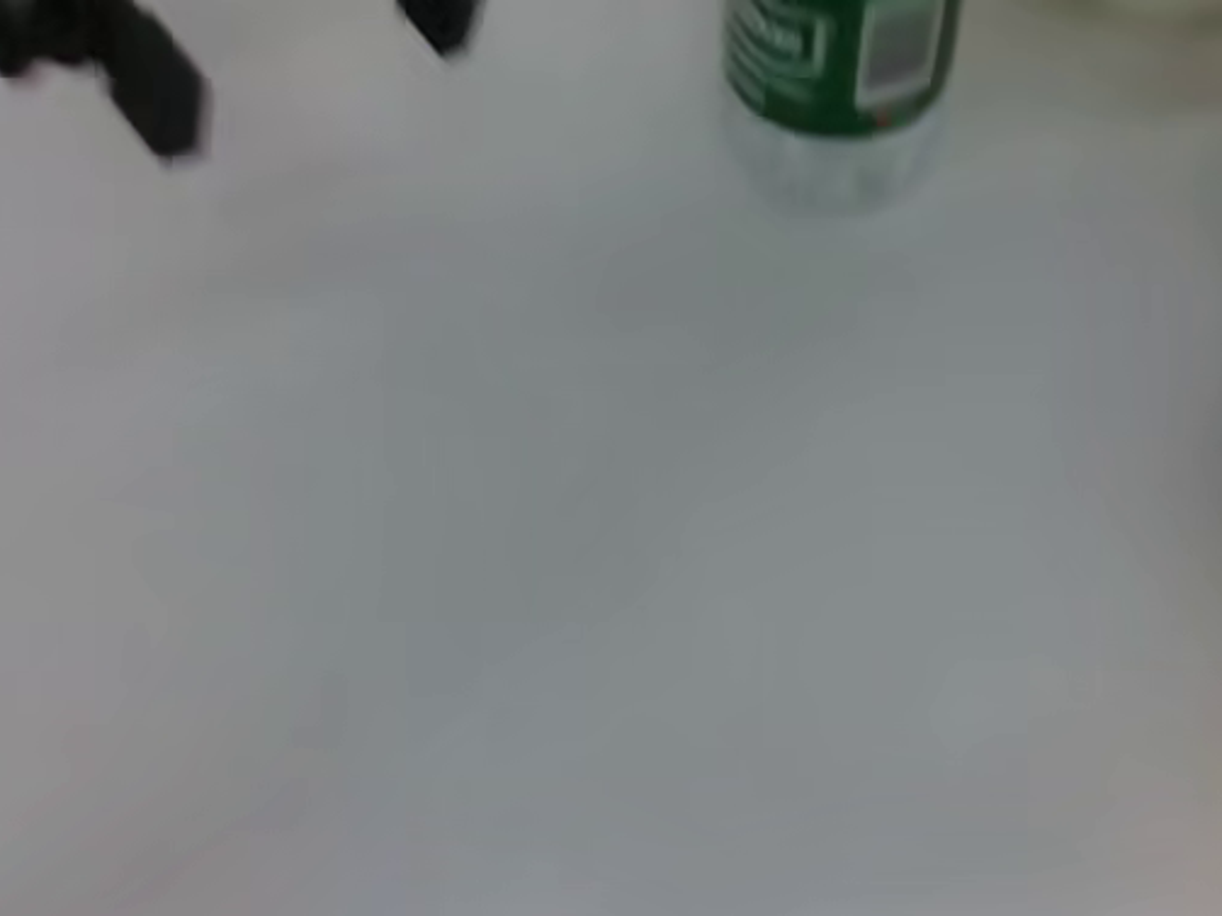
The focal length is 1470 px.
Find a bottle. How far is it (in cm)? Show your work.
Position in the image: (832, 78)
Endpoints: (727, 105), (938, 105)
Size in pixels = 938 - 727 = 211 px
True size ≈ 5.6 cm
Depth = focal length × true size / size in pixels = 1470 × 5.6 / 211 = 39.0 cm
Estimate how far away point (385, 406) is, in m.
0.376
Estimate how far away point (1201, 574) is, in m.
0.356
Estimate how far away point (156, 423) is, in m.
0.373
